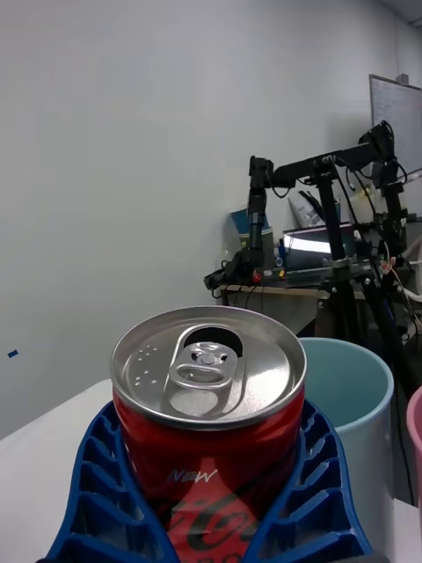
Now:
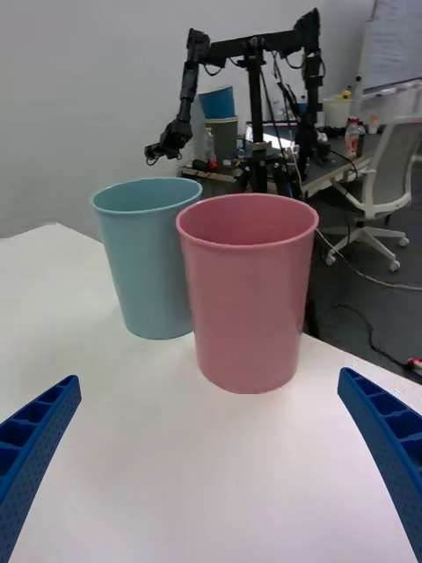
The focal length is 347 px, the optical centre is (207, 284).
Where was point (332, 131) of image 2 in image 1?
[363, 226]
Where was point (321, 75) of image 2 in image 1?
[400, 181]
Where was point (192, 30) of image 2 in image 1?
[253, 157]
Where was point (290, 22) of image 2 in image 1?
[301, 140]
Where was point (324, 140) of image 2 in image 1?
[360, 236]
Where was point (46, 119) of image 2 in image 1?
[88, 257]
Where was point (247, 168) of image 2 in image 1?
[334, 289]
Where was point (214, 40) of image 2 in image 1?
[239, 163]
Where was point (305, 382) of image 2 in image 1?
out of view
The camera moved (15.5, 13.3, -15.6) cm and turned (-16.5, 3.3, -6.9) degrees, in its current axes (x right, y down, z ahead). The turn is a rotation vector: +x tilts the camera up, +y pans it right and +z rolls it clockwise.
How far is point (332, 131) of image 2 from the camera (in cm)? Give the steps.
In image 1: (363, 226)
Lens distortion: small
Corrected for the turn = (363, 226) rotated by (16.5, -3.3, 6.9) degrees = (364, 138)
Parallax in x = 364 - 332 = 32 px
Pixels from centre = 364 - 207 = 157 px
Depth = (focal length * move right - pixels from centre * move ahead) / parallax = (347 * 15.5 - 157 * (-15.6)) / 32 = (5378.5 - (-2449.2)) / 32 = 7827.7 / 32 = 244.6 cm
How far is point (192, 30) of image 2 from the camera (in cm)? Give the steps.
In image 1: (253, 157)
Lens distortion: too large to triangulate
Estimated depth: about 86.4 cm
